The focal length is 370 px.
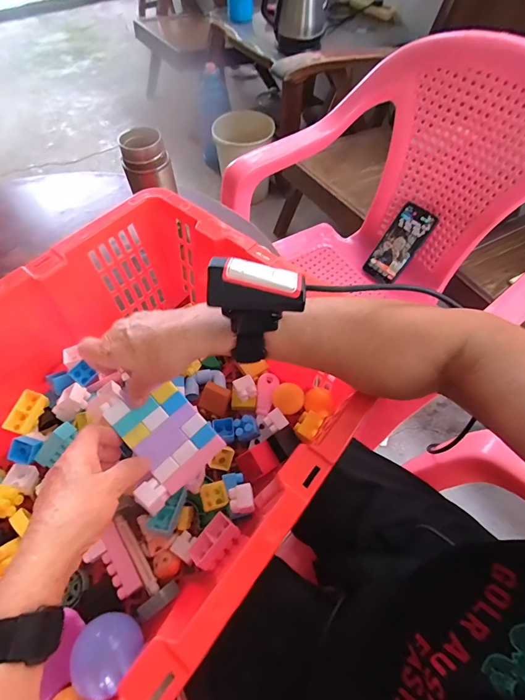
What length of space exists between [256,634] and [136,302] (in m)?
0.41

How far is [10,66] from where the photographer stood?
178.7 centimetres

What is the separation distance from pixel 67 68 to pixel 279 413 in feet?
7.31

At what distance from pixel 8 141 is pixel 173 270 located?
160.9cm

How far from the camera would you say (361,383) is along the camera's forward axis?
295 mm

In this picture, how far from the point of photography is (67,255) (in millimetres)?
383

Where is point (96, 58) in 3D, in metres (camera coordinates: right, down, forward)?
(-0.826, -1.454, 1.841)

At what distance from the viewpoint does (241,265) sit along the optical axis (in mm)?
258

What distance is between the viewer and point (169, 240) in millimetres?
462

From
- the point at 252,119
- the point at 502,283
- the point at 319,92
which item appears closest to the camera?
the point at 502,283

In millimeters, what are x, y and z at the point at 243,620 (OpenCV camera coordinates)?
(-21, 289, 394)

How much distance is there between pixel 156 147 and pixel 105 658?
54.1 cm

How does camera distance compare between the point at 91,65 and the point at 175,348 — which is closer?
the point at 175,348

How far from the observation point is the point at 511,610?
0.819 feet

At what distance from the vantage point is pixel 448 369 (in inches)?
10.53

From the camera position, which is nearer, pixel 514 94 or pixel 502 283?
pixel 514 94

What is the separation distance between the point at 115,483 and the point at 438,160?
74.2cm

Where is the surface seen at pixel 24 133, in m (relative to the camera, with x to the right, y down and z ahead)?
(-1.025, -0.935, 1.590)

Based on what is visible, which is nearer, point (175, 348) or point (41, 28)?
point (175, 348)

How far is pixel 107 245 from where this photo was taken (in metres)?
0.42

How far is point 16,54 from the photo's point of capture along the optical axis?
6.012 feet

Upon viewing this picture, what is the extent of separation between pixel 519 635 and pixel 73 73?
7.968ft

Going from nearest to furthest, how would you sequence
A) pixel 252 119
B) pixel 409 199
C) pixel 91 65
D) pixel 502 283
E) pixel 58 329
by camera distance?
pixel 58 329, pixel 409 199, pixel 502 283, pixel 252 119, pixel 91 65
